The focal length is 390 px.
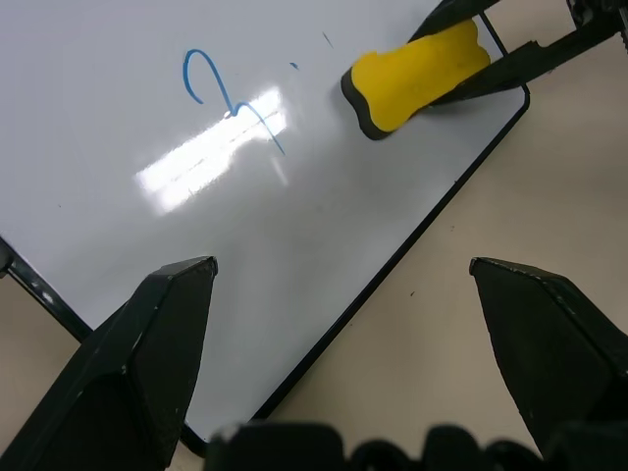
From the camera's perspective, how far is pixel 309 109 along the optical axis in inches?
7.15

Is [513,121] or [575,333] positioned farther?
[513,121]

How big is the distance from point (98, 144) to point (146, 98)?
0.026 meters

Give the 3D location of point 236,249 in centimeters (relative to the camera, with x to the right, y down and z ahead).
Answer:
(-3.1, 0.5, 15.4)

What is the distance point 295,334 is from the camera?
0.523ft

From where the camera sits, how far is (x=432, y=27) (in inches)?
7.19

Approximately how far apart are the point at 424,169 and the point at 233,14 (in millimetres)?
120

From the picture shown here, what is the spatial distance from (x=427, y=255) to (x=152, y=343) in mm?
159

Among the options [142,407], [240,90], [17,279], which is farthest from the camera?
[240,90]

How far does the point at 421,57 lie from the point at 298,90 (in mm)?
59

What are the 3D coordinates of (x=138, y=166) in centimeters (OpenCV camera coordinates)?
(-6.4, -2.6, 14.1)

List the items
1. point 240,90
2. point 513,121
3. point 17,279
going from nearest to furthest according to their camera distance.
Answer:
point 17,279 → point 240,90 → point 513,121

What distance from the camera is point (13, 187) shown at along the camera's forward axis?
0.120 metres

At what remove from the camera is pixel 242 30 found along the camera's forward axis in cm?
17.0

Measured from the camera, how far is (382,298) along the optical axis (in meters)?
0.184

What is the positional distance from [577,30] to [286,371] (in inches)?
7.34

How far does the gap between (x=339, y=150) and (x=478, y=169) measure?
3.60 inches

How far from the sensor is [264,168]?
0.166 metres

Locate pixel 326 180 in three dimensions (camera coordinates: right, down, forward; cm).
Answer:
(0.5, -2.7, 18.0)

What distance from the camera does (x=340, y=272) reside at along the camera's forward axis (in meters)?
0.175

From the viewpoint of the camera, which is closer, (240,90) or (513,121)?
(240,90)

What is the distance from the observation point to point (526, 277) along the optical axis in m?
0.080

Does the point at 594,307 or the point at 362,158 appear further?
the point at 362,158
